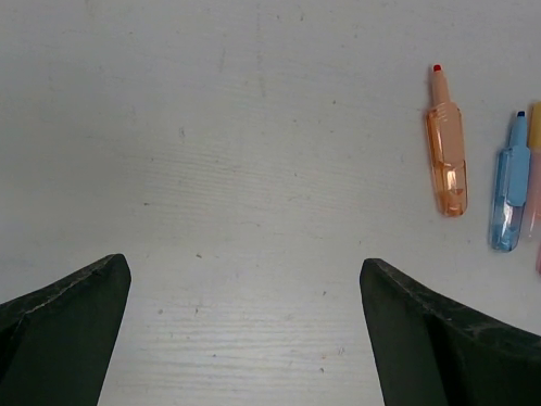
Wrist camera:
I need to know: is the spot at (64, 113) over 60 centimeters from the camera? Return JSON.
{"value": false}
